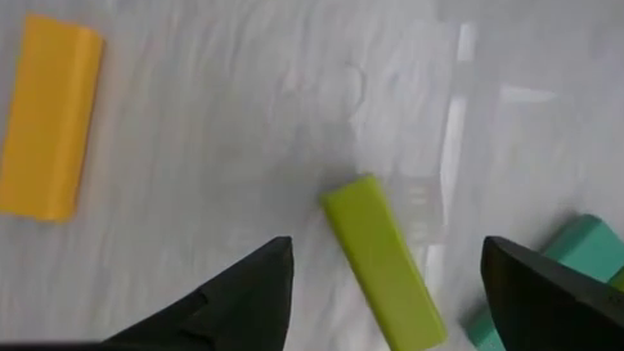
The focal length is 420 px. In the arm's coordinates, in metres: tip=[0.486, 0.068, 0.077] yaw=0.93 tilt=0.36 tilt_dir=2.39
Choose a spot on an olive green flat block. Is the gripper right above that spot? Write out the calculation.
Olive green flat block: pixel (382, 264)
Where the gripper would land: (362, 235)
Gap right in the image ≈ 0.008 m
Gap up in the image ≈ -0.013 m
Image right, in the arm's axes = (cos(yaw), sin(yaw)) = (cos(0.93), sin(0.93)) = (0.598, 0.802)
Image up, in the arm's axes = (-sin(yaw), cos(yaw)) = (-0.802, 0.598)
Move = gap right × image right + gap up × image up = 0.008 × (0.598, 0.802) + (-0.013) × (-0.802, 0.598) = (0.015, -0.001) m
New position = tip + move = (0.486, 0.068) + (0.015, -0.001) = (0.501, 0.067) m
Distance to move = √(0.015² + (-0.001)²) = 0.015 m
Lined up (within 0.02 m)? 0.015 < 0.02, so yes
